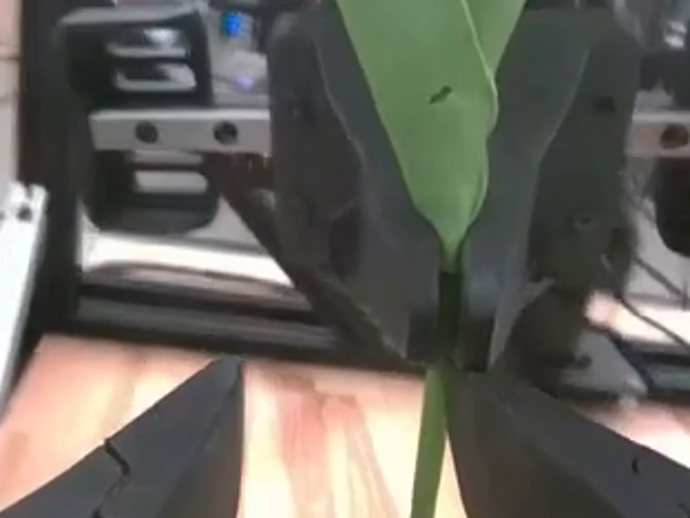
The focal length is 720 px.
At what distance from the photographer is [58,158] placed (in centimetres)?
43.7

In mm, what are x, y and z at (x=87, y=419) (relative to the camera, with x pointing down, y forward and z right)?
(94, 406, -151)

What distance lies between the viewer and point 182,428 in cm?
7.7

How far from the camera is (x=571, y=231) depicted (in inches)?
6.36

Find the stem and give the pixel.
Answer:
(425, 488)

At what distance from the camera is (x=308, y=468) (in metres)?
0.407

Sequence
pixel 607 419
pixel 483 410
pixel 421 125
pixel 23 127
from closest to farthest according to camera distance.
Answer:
1. pixel 483 410
2. pixel 421 125
3. pixel 23 127
4. pixel 607 419

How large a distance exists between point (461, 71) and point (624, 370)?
0.483m

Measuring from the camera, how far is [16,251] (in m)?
0.424

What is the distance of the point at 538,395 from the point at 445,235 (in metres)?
0.034

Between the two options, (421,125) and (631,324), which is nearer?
(421,125)

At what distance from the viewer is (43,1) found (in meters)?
0.396

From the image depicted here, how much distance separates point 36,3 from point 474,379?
1.275ft

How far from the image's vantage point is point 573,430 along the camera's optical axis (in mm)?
81

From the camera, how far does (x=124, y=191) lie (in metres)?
0.191

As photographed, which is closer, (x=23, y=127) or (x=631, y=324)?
(x=23, y=127)

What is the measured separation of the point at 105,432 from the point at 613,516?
379 millimetres

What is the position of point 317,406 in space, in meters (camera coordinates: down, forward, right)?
(0.095, 0.465, -0.019)
